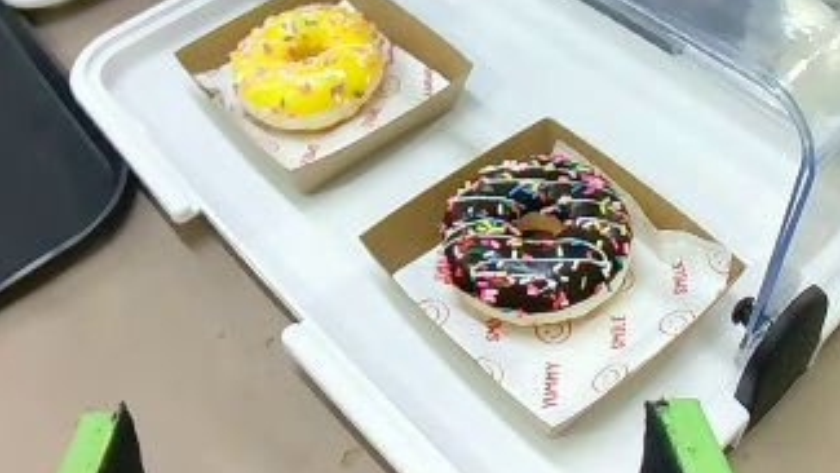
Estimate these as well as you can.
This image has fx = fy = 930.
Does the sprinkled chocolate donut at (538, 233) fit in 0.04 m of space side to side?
No
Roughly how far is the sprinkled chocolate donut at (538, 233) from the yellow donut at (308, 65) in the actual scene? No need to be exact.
0.18 m
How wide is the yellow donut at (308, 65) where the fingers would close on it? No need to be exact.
0.09 m
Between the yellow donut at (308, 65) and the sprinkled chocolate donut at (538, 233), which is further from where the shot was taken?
The yellow donut
